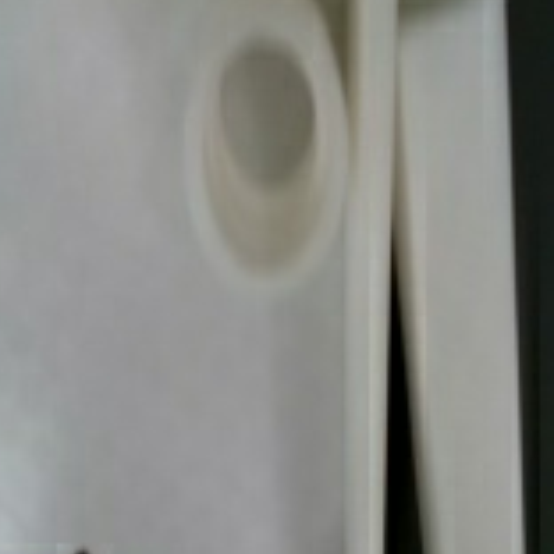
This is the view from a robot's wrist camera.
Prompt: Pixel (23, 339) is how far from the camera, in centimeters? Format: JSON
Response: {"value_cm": 15.0}

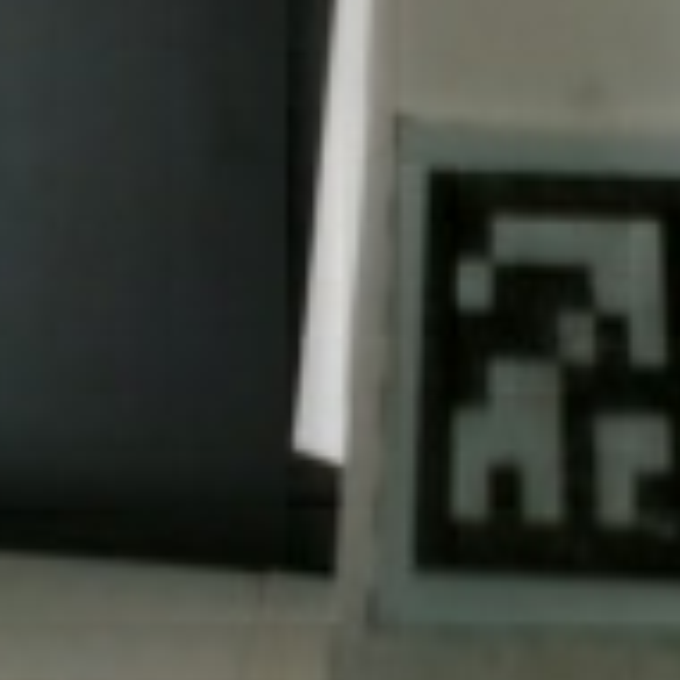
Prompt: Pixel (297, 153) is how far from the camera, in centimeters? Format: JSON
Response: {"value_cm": 20.4}

